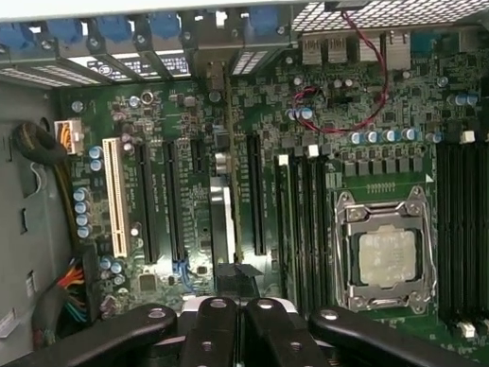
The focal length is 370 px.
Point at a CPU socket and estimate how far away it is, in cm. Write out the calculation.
Position in the image: (383, 244)
Edge pixels: (381, 202), (387, 306)
Size in the image = sqrt((387 - 381)**2 + (306 - 202)**2) = 104 px
Physical size ~ 8.2 cm
Depth = focal length * physical size / size in the image = 370 * 8.2 / 104 = 29.2 cm
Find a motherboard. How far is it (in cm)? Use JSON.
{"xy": [366, 219], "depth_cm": 28.0}
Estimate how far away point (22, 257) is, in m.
0.21
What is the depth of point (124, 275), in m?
0.28
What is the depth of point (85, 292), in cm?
26.0
